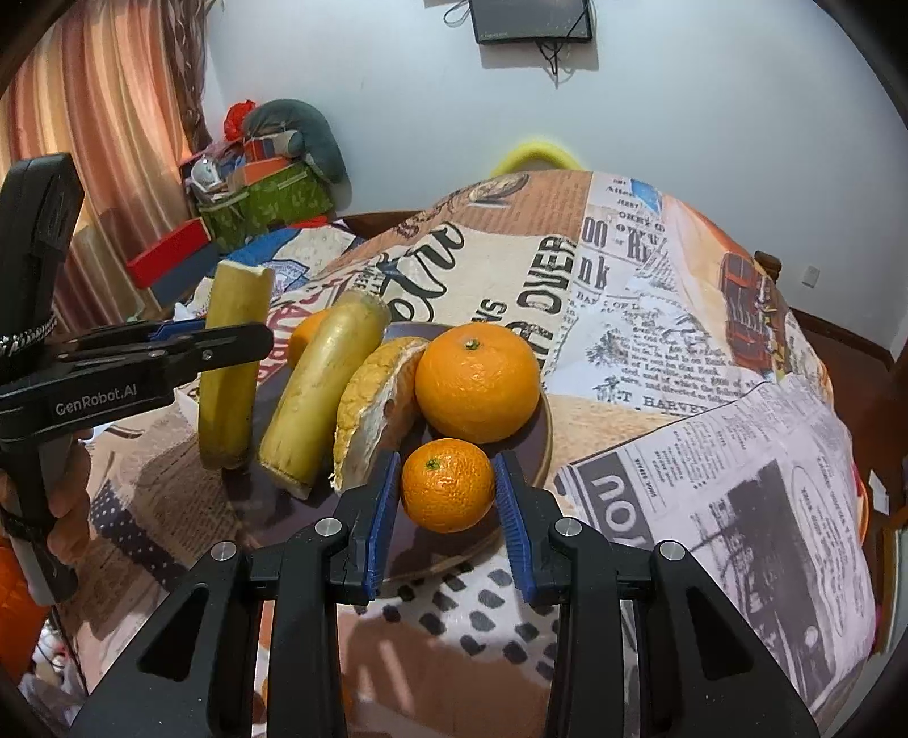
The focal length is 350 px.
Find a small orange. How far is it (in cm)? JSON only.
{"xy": [447, 486], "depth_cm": 10.4}
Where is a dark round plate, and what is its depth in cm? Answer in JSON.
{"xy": [542, 437], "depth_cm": 17.5}
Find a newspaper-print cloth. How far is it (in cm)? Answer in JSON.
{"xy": [653, 318], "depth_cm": 27.0}
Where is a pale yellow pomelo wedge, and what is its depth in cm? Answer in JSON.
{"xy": [369, 409], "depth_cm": 14.8}
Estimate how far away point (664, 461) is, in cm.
15.9
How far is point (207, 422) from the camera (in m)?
0.154
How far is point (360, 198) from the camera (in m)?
1.503
